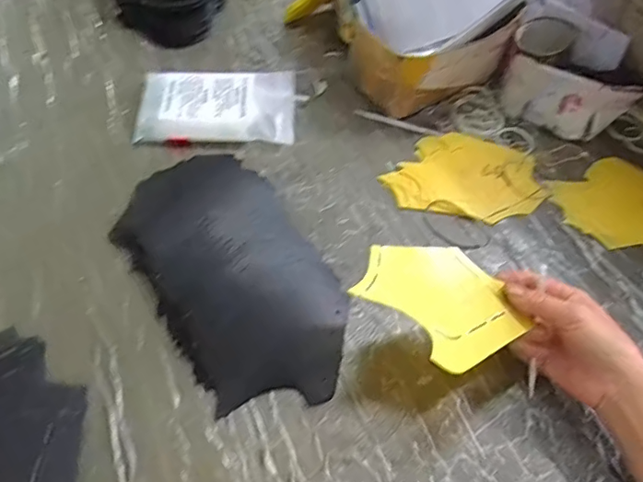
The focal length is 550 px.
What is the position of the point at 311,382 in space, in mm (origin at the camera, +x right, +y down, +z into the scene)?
(-8, 116, 451)

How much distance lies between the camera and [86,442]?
41.6 centimetres

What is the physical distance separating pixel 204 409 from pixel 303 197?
0.23m

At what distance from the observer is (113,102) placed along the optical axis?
2.106 feet

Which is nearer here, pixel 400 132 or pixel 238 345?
pixel 238 345

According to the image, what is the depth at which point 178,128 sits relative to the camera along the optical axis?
1.950 ft

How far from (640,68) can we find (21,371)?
669 millimetres

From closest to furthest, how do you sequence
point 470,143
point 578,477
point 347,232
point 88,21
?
1. point 578,477
2. point 347,232
3. point 470,143
4. point 88,21

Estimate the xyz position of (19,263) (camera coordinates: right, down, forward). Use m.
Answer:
(-0.281, 0.021, 0.511)

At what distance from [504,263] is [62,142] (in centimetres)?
48.1

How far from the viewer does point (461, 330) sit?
40.6 cm

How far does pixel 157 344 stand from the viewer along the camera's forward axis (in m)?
0.47

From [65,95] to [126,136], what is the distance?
0.364ft

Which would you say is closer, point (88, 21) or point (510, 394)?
point (510, 394)

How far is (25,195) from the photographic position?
1.818ft

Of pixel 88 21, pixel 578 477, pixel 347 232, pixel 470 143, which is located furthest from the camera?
pixel 88 21

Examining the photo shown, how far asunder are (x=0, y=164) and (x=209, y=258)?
10.39 inches

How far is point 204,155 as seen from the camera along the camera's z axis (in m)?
0.59

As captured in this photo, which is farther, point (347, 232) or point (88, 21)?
point (88, 21)

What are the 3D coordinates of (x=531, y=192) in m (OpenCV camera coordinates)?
(0.223, -0.051, 0.582)

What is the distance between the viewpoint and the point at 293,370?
17.89 inches

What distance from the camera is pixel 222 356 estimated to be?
0.45m

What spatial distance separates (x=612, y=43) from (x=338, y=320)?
0.41 meters
